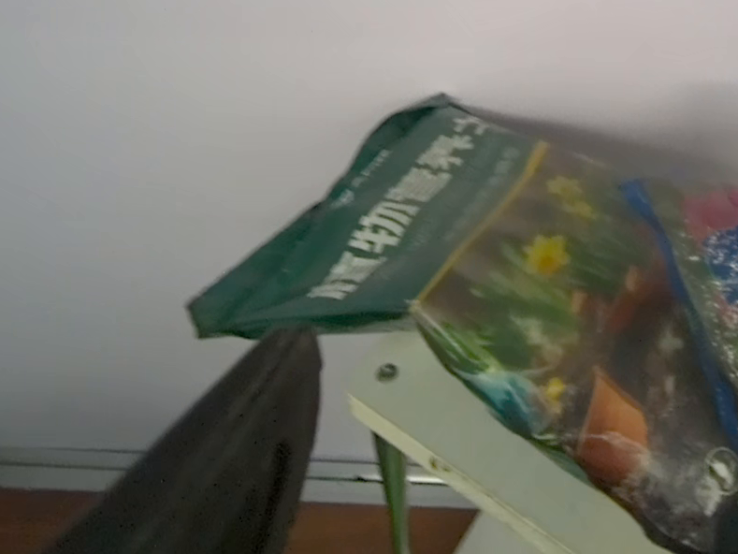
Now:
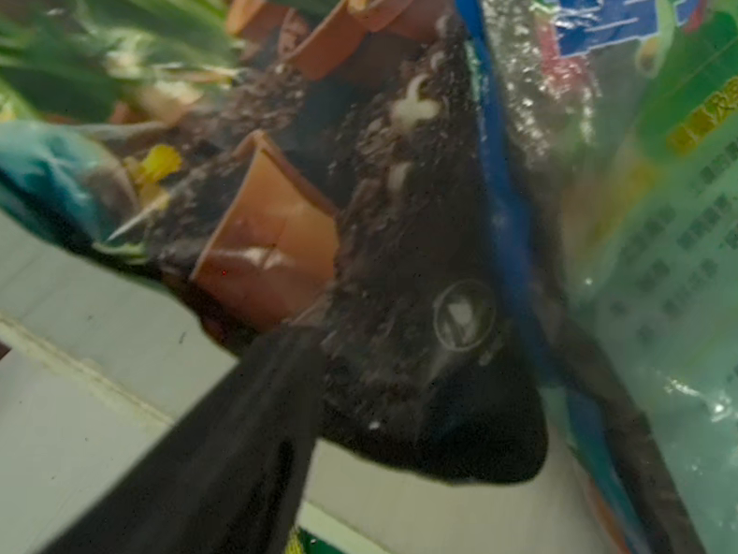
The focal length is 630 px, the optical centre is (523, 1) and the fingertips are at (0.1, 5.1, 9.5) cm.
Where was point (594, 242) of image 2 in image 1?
out of view
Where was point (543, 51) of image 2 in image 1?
[719, 304]
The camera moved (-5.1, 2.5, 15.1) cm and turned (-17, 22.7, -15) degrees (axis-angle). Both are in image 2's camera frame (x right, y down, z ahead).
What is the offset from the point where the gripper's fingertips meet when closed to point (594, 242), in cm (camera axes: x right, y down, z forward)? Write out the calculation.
Same point in image 1: out of view, so can't triangulate
Estimated depth: about 12.8 cm
Right of the camera: about 1.4 cm
Down from the camera: about 4.6 cm
Offset = (right, down, depth) - fingertips = (1.4, 4.6, 12.8) - (0.1, 5.1, 9.5) = (1.3, -0.5, 3.3) cm
Would the fingertips close on that exact spot? no
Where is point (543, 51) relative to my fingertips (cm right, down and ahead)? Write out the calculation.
Same point in image 1: (719, 304)
Lens distortion: small, but non-square pixels can throw off triangulation
Estimated depth: about 12.2 cm
Right of the camera = (x - centre x) * depth / focal length = (543 - 523) * 12.2 / 630 = 0.4 cm
Down from the camera = (y - centre y) * depth / focal length = (51 - 1) * 12.2 / 630 = 1.0 cm
Offset = (right, down, depth) - fingertips = (0.4, 1.0, 12.2) - (0.1, 5.1, 9.5) = (0.3, -4.1, 2.7) cm
Would the fingertips close on that exact spot? no
